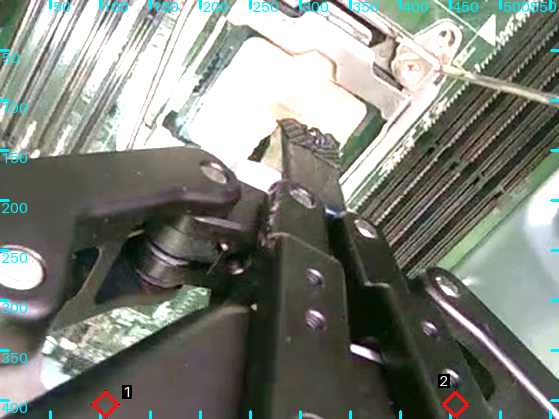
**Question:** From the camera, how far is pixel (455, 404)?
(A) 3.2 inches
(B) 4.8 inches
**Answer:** A

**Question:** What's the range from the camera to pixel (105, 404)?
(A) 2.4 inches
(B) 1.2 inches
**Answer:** A

